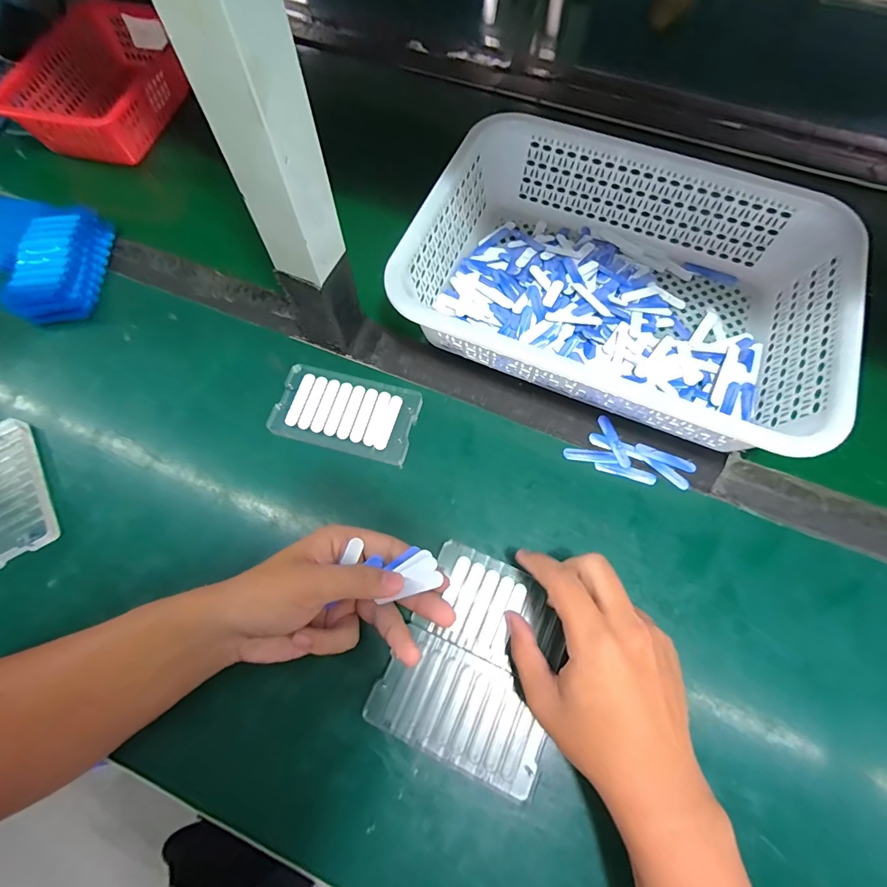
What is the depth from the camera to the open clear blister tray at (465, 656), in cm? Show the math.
Edges: (529, 575), (438, 761)
Actual size across the view ≈ 14.7 cm
Apparent size = √((529 - 438)² + (761 - 575)²) = 207 px
Focal length ≈ 430 px
Distance = focal length × actual size / apparent size = 430 × 14.7 / 207 = 30.5 cm
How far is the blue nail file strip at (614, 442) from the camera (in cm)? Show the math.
Edges: (598, 417), (629, 467)
Actual size across the view ≈ 5.1 cm
Apparent size = √((629 - 598)² + (467 - 417)²) = 59 px
Distance = focal length × actual size / apparent size = 430 × 5.1 / 59 = 37.2 cm
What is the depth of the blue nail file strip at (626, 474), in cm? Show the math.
Edges: (595, 463), (657, 480)
Actual size across the view ≈ 5.4 cm
Apparent size = √((657 - 595)² + (480 - 463)²) = 64 px
Distance = focal length × actual size / apparent size = 430 × 5.4 / 64 = 36.3 cm
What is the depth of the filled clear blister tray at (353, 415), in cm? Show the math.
Edges: (272, 409), (409, 445)
Actual size across the view ≈ 12.5 cm
Apparent size = √((409 - 272)² + (445 - 409)²) = 142 px
Distance = focal length × actual size / apparent size = 430 × 12.5 / 142 = 37.9 cm
